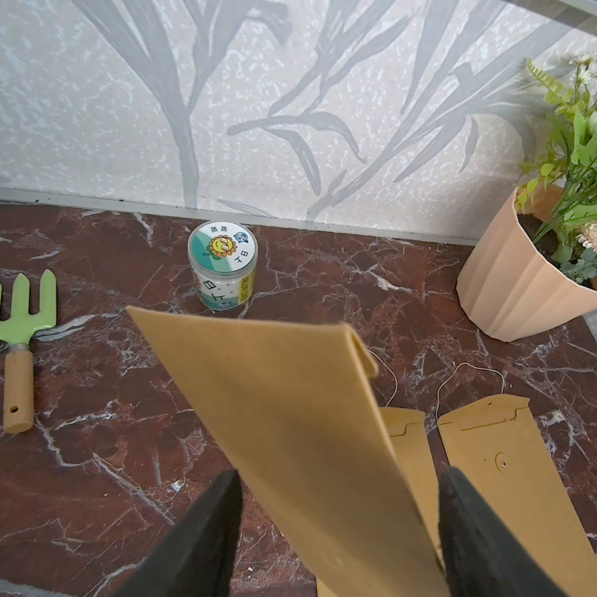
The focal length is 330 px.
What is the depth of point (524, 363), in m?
0.57
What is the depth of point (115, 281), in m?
0.45
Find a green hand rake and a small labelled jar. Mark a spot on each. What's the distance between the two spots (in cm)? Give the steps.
Green hand rake: pixel (13, 330), depth ≈ 37.7 cm
Small labelled jar: pixel (222, 243), depth ≈ 42.2 cm
Difference across the image ≈ 24.2 cm
Depth difference = 42.2 - 37.7 = 4.5 cm
Distance = sqrt(difference across the image^2 + depth difference^2) = sqrt(24.2^2 + 4.5^2) = 24.6 cm
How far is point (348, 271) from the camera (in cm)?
57.0
